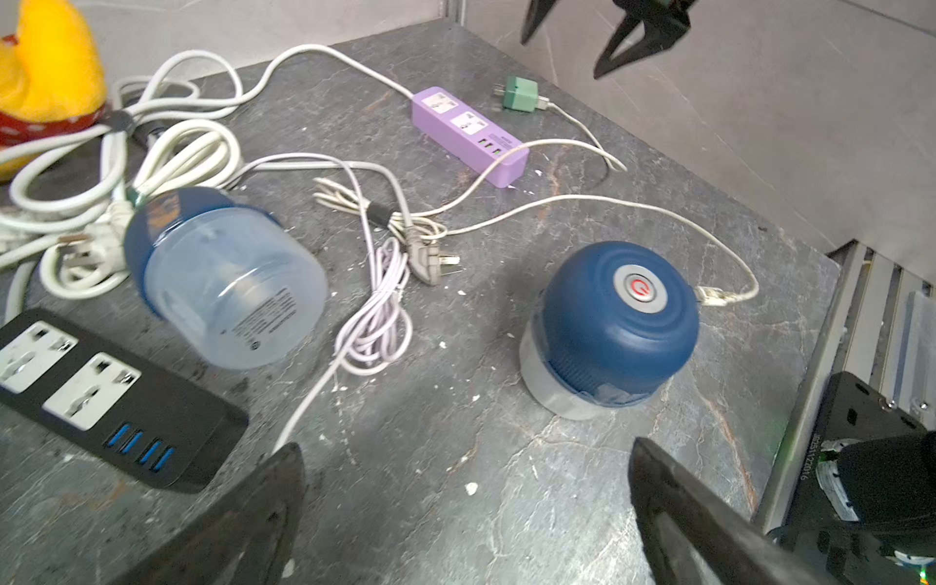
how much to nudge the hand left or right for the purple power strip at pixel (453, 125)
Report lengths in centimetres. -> Estimate: 1.5cm to the left.
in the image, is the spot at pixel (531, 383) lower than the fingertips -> No.
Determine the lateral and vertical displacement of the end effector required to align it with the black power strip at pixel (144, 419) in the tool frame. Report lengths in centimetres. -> Move 18.6cm to the left and 6.5cm down.
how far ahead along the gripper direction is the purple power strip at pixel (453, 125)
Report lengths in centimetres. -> Roughly 35.6cm ahead of the tips.
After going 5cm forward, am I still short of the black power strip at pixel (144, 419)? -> Yes.
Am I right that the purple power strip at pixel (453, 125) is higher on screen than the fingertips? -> Yes.
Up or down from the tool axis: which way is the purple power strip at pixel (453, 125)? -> Shift up.
